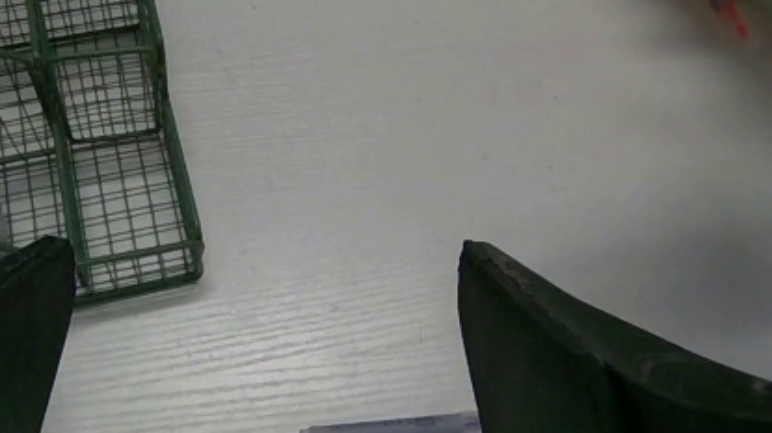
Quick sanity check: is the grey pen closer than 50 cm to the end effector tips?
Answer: yes
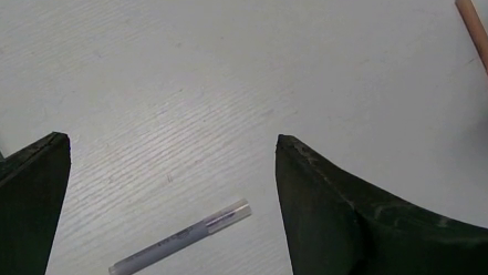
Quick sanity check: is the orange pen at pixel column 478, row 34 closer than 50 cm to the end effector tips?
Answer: yes
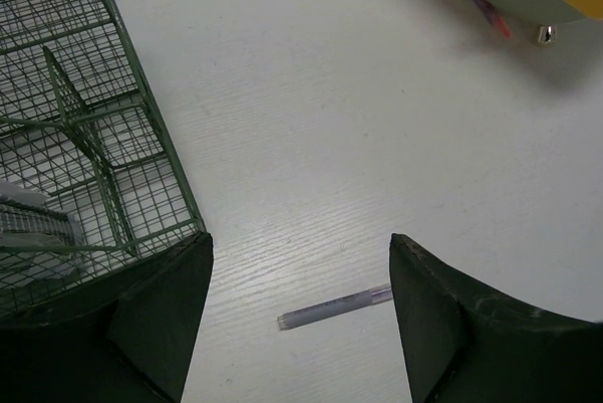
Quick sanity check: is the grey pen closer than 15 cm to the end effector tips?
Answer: no
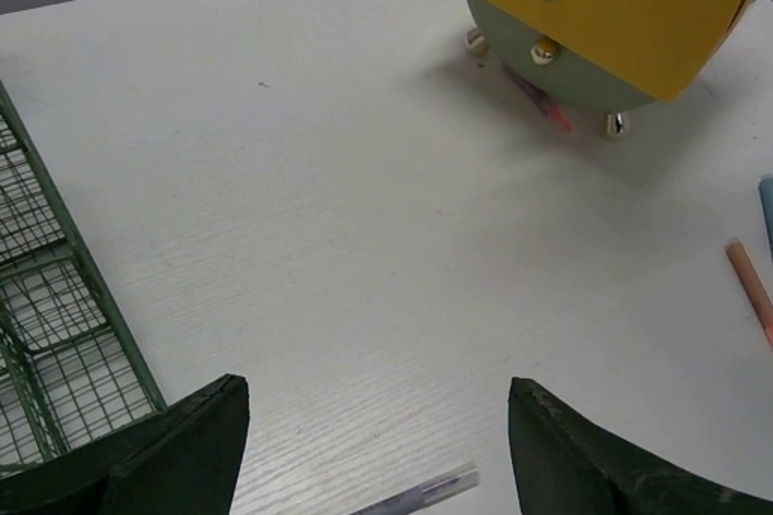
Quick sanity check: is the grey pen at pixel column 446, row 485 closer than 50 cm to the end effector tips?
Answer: yes
